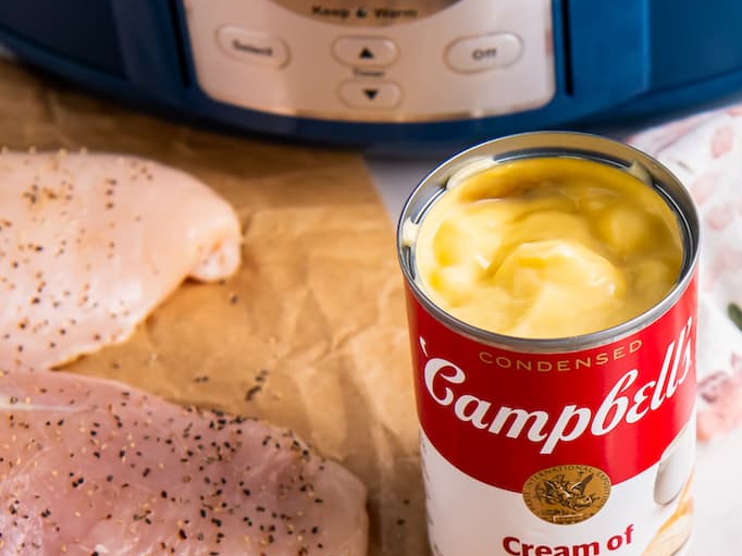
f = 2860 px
the surface at <600, 394> depth estimate: 643 millimeters.
the slow cooker control panel distance to camera: 739 millimeters.
camera depth of the campbell's soup can near <556, 411>: 643 millimeters.
spatial distance the campbell's soup can near <556, 411> to the slow cooker control panel near <369, 17>: 150 millimeters.
Euclidean the surface at <608, 409>–the surface at <45, 400>: 163 millimeters.
